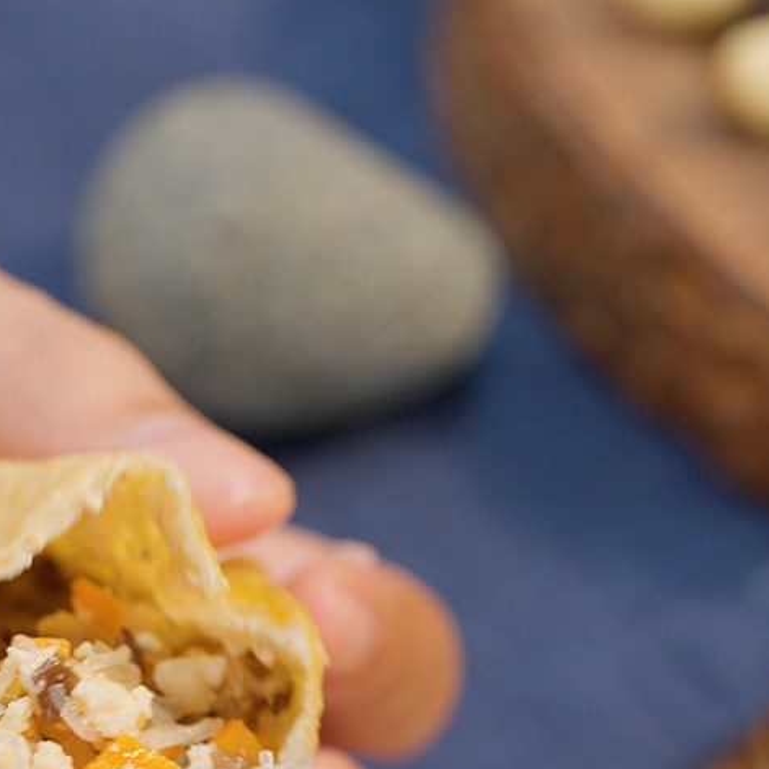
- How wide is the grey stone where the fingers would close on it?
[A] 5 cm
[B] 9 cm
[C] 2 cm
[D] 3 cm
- A
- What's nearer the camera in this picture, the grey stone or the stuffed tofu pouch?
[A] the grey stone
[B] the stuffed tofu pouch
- B
